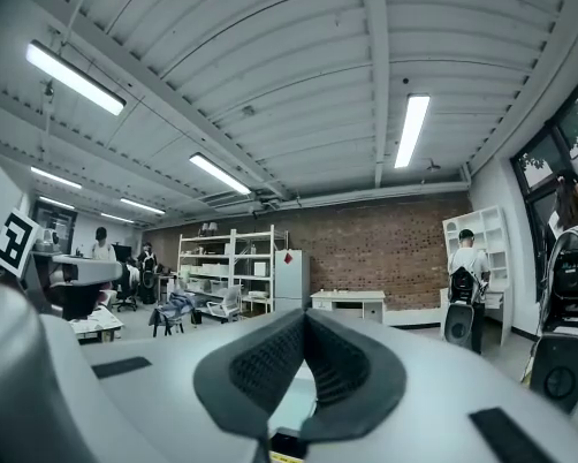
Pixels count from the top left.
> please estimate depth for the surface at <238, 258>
3.94 metres
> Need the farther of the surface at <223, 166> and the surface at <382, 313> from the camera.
the surface at <223, 166>
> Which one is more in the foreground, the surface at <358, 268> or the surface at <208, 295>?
the surface at <358, 268>
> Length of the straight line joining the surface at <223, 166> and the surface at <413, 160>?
3.35 metres
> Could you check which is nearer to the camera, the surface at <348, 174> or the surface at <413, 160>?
the surface at <413, 160>
